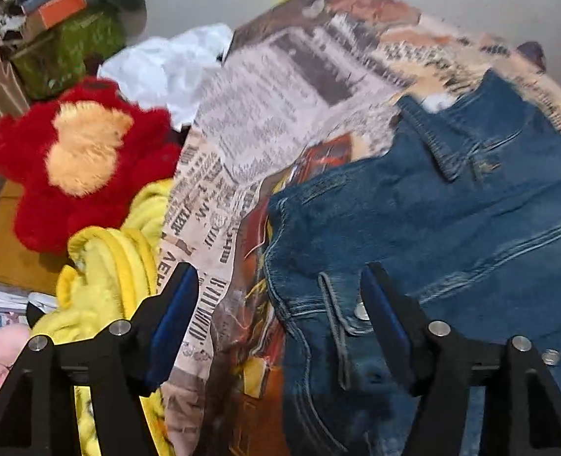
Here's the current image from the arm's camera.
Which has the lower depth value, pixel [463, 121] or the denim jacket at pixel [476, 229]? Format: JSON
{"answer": "denim jacket at pixel [476, 229]"}
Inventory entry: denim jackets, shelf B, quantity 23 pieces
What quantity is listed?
The listed quantity is 23 pieces.
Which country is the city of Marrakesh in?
Morocco
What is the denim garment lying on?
A newspaper-print fabric
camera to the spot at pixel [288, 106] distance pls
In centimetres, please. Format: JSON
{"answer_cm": 38.7}
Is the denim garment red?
No, the denim garment is blue.
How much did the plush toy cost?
I can't tell the plush toy's price from the photo.
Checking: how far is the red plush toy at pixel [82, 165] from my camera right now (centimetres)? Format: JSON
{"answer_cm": 32.0}
